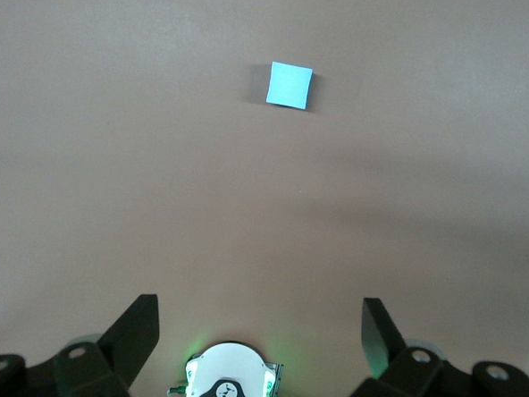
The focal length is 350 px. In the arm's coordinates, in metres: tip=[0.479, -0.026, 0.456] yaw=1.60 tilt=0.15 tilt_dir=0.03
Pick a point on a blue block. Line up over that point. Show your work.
Blue block: pixel (290, 84)
Going straight down, the gripper lands at: (276, 161)
Offset right in the picture ≈ 0.026 m
Offset up in the picture ≈ 0.126 m
Picture right, in the arm's axes = (cos(yaw), sin(yaw)) = (cos(1.60), sin(1.60)) = (-0.029, 1.000)
Picture up, in the arm's axes = (-sin(yaw), cos(yaw)) = (-1.000, -0.029)
Move = offset right · picture right + offset up · picture up = 0.026 · (-0.029, 1.000) + 0.126 · (-1.000, -0.029) = (-0.127, 0.022) m
Goal = tip + move = (0.479, -0.026) + (-0.127, 0.022) = (0.352, -0.004) m
Distance to move = √((-0.127)² + 0.022²) = 0.129 m
Lined up before moving (within 0.02 m)? 0.129 ≥ 0.02, so no
